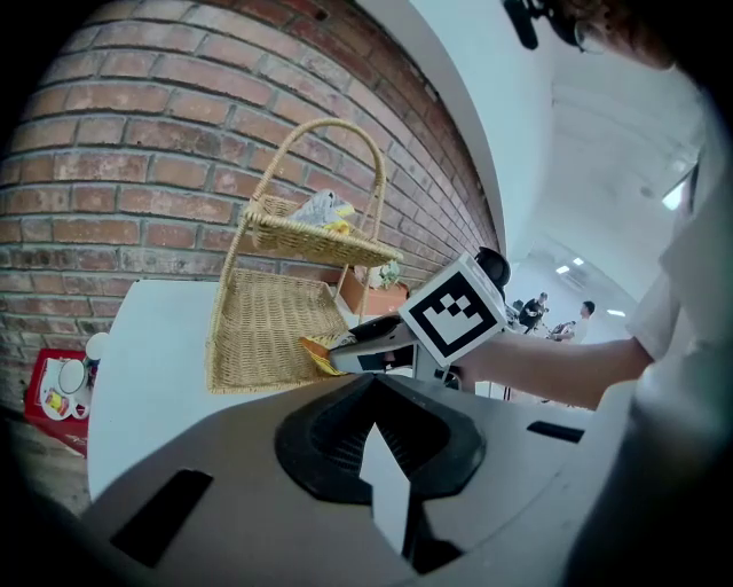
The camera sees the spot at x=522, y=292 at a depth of 174.0 inches.
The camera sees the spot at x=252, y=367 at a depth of 7.7 inches.
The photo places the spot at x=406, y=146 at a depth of 16.1 inches.
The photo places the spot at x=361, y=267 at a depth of 19.2 inches.
